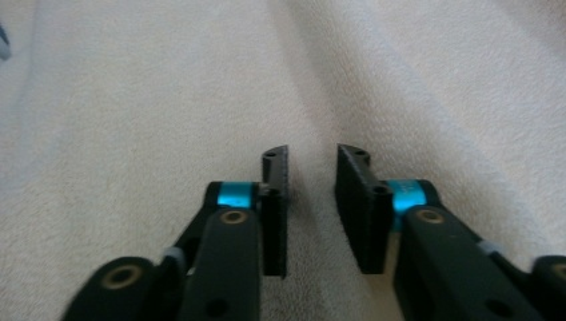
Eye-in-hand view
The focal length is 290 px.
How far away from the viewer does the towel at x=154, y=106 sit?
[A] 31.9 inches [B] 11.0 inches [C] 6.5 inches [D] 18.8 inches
C
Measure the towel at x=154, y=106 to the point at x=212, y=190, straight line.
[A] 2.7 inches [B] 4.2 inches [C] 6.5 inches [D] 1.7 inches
B
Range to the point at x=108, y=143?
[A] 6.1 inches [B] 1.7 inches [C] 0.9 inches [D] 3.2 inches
A
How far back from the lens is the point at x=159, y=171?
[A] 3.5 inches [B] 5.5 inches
B
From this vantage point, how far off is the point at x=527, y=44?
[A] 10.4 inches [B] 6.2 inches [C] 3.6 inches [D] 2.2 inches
B
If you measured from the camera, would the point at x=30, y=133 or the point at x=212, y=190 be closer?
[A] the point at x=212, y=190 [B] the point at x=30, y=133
A
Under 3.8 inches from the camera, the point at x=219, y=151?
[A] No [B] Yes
A
